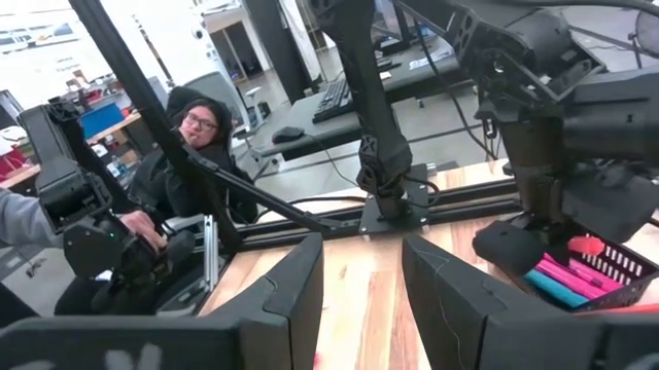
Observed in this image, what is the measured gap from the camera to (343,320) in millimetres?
473

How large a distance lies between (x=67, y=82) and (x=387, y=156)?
4.703 metres

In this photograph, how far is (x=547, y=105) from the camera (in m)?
0.272

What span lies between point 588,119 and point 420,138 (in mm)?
2631

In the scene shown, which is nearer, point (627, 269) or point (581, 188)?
point (581, 188)

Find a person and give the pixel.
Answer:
(201, 130)

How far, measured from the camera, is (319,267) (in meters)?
0.088

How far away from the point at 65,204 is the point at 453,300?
0.517 meters

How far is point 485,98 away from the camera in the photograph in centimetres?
31.2

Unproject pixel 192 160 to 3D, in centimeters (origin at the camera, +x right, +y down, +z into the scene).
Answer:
(-25.7, -4.7, 61.6)

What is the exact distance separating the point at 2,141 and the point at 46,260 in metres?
1.040

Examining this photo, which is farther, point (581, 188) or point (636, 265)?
point (636, 265)

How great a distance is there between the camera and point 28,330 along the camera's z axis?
3.5cm

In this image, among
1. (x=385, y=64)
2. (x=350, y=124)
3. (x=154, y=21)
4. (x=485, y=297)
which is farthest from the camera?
(x=154, y=21)

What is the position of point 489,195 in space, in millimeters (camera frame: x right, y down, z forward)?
(275, 17, 577)

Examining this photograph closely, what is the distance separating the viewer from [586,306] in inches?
12.42

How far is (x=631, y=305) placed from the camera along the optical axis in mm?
339

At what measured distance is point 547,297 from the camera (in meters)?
0.358
